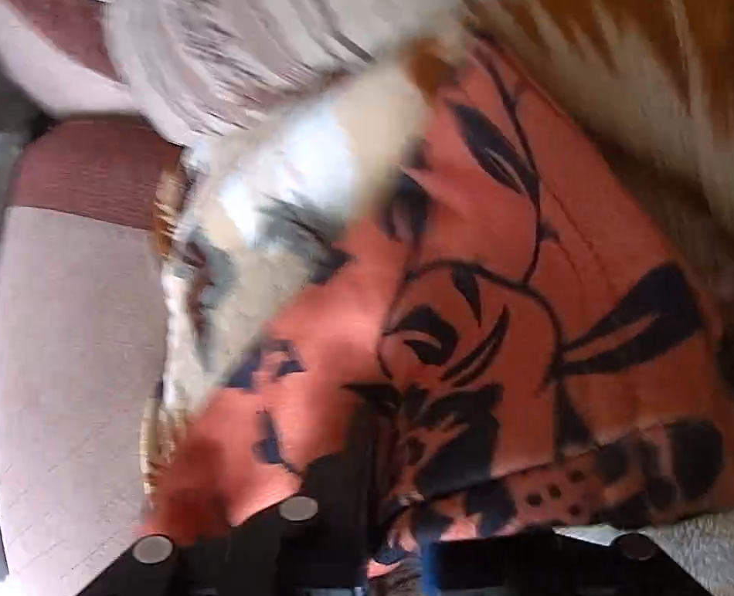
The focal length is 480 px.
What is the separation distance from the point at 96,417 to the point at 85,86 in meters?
0.299

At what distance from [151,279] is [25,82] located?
0.276 m

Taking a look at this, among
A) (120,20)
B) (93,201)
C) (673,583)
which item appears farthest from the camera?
(93,201)

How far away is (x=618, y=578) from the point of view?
0.190 ft

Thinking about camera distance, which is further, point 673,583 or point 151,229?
point 151,229

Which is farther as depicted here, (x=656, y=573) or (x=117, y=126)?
(x=117, y=126)

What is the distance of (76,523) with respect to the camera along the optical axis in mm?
385

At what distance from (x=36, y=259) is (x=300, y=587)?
0.439 metres

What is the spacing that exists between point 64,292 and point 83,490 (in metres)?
0.197

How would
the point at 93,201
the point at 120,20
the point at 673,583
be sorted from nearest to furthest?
the point at 673,583 < the point at 120,20 < the point at 93,201

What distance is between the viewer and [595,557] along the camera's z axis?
0.064 metres

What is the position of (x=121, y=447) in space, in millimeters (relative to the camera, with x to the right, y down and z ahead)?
(-233, 142, 391)

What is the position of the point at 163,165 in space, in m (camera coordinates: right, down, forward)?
(-0.180, -0.115, 0.379)

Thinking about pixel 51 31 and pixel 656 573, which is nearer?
pixel 656 573

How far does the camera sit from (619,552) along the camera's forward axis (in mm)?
63

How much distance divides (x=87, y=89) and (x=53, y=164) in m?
0.084

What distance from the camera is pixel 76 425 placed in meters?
0.379

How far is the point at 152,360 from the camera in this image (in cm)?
39.5

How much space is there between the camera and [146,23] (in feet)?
0.783

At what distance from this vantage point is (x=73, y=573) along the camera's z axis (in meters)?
0.387

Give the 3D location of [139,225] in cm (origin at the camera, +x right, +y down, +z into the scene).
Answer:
(-19.9, -6.3, 37.7)

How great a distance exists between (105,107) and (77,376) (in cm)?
24.6

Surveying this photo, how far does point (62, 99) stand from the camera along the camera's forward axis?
0.367 meters
